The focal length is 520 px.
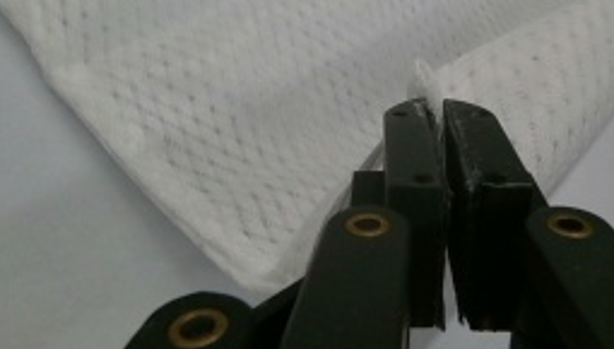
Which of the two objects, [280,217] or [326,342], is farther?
[280,217]

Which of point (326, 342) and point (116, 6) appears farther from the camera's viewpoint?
point (116, 6)

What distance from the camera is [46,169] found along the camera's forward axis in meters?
0.163

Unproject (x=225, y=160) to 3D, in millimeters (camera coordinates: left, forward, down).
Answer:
(26, 175, -5)

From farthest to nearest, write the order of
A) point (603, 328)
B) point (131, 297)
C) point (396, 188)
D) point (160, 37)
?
1. point (160, 37)
2. point (131, 297)
3. point (396, 188)
4. point (603, 328)

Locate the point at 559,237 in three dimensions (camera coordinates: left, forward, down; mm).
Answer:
(-34, 67, 9)

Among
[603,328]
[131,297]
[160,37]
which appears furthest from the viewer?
[160,37]

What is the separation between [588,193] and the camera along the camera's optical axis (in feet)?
0.669

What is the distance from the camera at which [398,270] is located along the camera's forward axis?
0.216 ft

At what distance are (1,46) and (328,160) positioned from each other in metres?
0.108

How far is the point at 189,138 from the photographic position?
0.575ft

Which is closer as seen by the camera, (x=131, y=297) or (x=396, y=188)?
(x=396, y=188)

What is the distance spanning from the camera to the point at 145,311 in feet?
0.505

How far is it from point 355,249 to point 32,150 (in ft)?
0.419

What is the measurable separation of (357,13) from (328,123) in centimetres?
5.5

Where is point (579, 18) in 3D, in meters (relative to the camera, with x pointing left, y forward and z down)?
(-0.098, 0.173, -0.056)

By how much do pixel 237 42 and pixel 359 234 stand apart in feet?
0.450

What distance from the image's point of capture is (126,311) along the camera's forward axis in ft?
0.502

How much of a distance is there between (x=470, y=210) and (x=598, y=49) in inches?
5.16

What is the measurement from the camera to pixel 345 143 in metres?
0.187

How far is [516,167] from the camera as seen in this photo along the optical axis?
0.079 metres

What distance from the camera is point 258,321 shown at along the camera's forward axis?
67 millimetres

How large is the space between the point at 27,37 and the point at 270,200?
0.305 feet
